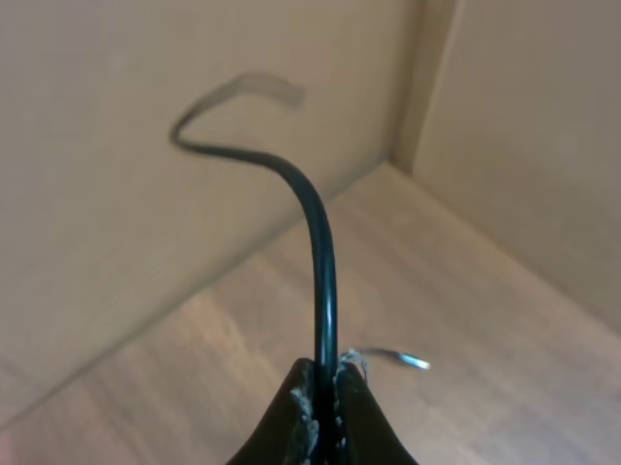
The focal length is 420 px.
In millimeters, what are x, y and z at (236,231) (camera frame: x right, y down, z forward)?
(-107, -1, 616)

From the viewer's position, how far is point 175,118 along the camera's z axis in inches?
16.73

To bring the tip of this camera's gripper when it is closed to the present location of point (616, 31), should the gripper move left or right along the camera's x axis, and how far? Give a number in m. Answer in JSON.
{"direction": "right", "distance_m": 0.275}

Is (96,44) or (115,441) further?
(115,441)

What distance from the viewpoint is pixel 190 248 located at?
0.568m

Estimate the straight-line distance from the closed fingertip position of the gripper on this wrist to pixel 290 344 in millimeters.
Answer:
486

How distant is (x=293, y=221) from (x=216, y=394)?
285 mm

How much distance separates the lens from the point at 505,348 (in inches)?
21.63

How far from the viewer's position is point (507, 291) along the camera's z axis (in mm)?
599

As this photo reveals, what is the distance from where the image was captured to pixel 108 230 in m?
0.458

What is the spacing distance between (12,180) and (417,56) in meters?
0.492

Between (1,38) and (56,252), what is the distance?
0.210m

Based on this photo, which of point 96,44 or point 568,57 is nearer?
point 96,44

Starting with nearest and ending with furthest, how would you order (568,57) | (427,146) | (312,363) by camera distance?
(312,363) < (568,57) < (427,146)

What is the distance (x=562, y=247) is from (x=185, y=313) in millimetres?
524

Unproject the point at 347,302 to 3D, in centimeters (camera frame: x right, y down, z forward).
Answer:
(5.3, 10.1, 59.8)

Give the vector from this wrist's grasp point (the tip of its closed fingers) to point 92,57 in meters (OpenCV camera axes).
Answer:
(-0.174, -0.171, 0.240)

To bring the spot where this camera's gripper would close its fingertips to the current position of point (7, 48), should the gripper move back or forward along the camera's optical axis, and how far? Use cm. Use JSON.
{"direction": "forward", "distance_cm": 20.1}

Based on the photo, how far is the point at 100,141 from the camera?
15.21 inches

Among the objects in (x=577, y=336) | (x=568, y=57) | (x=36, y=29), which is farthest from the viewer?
(x=577, y=336)

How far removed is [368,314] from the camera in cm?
58.7

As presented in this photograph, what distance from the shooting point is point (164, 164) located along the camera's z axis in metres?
0.455

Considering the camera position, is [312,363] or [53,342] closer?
[312,363]

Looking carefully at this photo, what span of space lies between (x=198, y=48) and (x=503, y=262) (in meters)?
0.511

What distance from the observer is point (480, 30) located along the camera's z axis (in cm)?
47.3

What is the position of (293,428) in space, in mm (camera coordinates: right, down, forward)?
(-3, 30, 64)

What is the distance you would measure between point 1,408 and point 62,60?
425 mm
